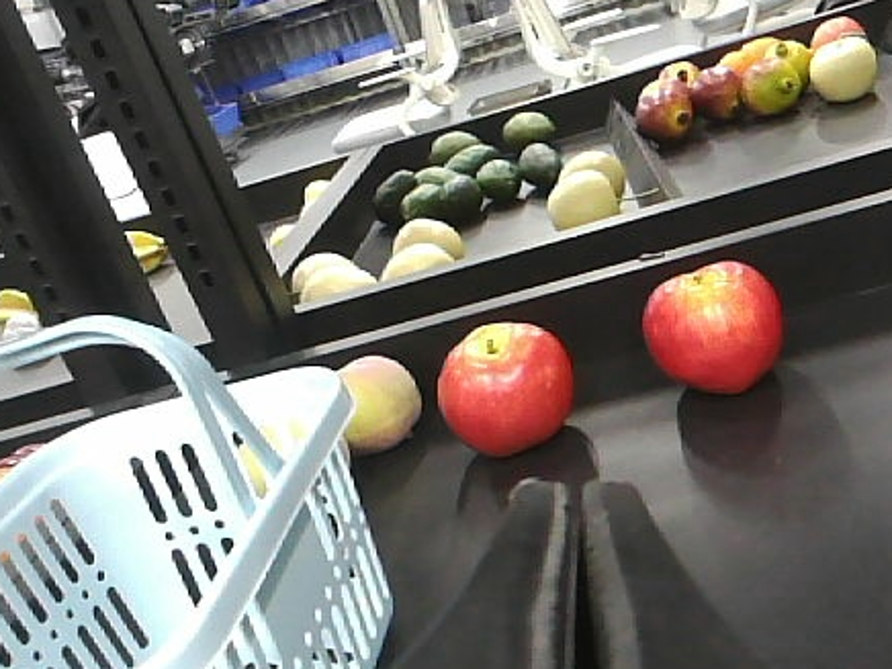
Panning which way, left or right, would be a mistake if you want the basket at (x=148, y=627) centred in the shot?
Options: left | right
right
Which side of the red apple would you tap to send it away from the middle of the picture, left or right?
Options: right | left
left
